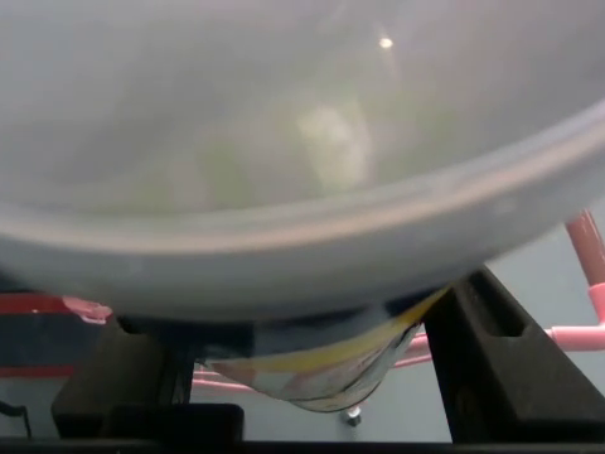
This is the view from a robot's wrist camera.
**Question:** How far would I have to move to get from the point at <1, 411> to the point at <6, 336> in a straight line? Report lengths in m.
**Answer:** About 0.214 meters

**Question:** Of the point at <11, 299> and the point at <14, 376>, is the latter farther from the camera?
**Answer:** Yes

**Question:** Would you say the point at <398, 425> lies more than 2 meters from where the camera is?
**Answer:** No

